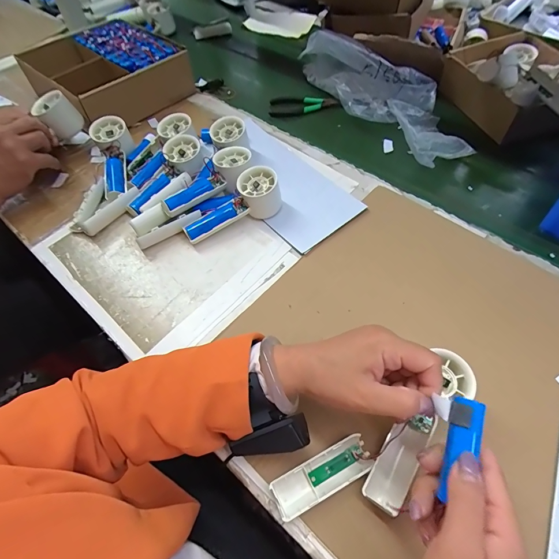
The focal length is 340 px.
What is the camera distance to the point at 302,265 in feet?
1.506

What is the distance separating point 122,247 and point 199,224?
118 mm

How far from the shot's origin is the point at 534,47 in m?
0.654

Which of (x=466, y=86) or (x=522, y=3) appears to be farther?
(x=522, y=3)

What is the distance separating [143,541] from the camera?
0.814ft

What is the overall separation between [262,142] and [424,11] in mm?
592

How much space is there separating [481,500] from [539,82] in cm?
61.8

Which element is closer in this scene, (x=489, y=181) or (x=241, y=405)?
(x=241, y=405)

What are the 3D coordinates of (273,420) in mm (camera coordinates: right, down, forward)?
(-5, 127, 302)

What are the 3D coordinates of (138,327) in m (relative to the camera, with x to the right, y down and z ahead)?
(-0.172, 0.059, 0.414)

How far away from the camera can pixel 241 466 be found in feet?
1.078

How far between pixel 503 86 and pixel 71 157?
74.2cm

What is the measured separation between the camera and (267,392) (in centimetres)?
29.0

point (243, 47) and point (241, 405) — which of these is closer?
point (241, 405)

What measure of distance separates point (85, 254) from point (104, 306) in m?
0.094

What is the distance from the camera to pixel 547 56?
64.1cm

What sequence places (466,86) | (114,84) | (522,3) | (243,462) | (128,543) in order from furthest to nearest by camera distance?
(522,3) → (466,86) → (114,84) → (243,462) → (128,543)

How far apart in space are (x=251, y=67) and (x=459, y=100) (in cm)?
67.2

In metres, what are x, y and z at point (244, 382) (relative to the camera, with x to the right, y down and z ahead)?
(-0.029, 0.086, 0.284)

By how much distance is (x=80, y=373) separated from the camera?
0.330 m

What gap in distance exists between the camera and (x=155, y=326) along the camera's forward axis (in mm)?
414

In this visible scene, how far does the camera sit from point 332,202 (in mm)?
512

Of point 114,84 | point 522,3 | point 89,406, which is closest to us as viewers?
point 89,406
